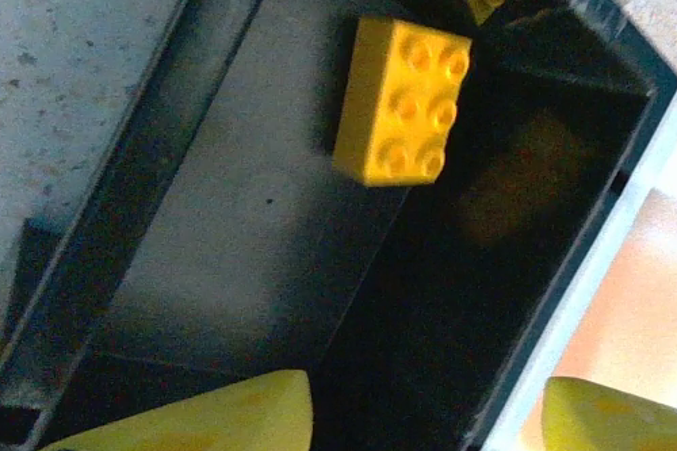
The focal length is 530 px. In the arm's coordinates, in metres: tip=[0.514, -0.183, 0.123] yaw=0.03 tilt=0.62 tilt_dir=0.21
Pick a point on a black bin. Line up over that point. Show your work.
Black bin: at (215, 222)
Where the gripper would land: (247, 219)
Gap right in the image ≈ -0.010 m
Gap up in the image ≈ 0.001 m
Image right, in the arm's axes = (cos(yaw), sin(yaw)) = (cos(0.03), sin(0.03)) = (1.000, 0.030)
Image up, in the arm's axes = (-sin(yaw), cos(yaw)) = (-0.030, 1.000)
Move = gap right × image right + gap up × image up = -0.010 × (1.000, 0.030) + 0.001 × (-0.030, 1.000) = (-0.010, 0.001) m
New position = tip + move = (0.514, -0.183) + (-0.010, 0.001) = (0.504, -0.182) m
Distance to move = √((-0.010)² + 0.001²) = 0.010 m
Lined up already (within 0.02 m)? 0.010 < 0.02, so yes
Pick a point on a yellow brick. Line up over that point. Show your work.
Yellow brick: at (401, 100)
Where the gripper would land: (247, 219)
Gap right in the image ≈ 0.043 m
Gap up in the image ≈ 0.038 m
Image right, in the arm's axes = (cos(yaw), sin(yaw)) = (cos(0.03), sin(0.03)) = (1.000, 0.030)
Image up, in the arm's axes = (-sin(yaw), cos(yaw)) = (-0.030, 1.000)
Move = gap right × image right + gap up × image up = 0.043 × (1.000, 0.030) + 0.038 × (-0.030, 1.000) = (0.042, 0.039) m
New position = tip + move = (0.514, -0.183) + (0.042, 0.039) = (0.556, -0.144) m
Distance to move = √(0.042² + 0.039²) = 0.057 m
Lined up already (within 0.02 m)? 0.057 ≥ 0.02, so no
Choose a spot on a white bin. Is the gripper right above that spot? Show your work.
White bin: at (649, 291)
Where the gripper would land: (247, 219)
Gap right in the image ≈ 0.173 m
Gap up in the image ≈ -0.064 m
Image right, in the arm's axes = (cos(yaw), sin(yaw)) = (cos(0.03), sin(0.03)) = (1.000, 0.030)
Image up, in the arm's axes = (-sin(yaw), cos(yaw)) = (-0.030, 1.000)
Move = gap right × image right + gap up × image up = 0.173 × (1.000, 0.030) + (-0.064) × (-0.030, 1.000) = (0.175, -0.059) m
New position = tip + move = (0.514, -0.183) + (0.175, -0.059) = (0.689, -0.242) m
Distance to move = √(0.175² + (-0.059)²) = 0.185 m
Lined up (within 0.02 m)? 0.185 ≥ 0.02, so no
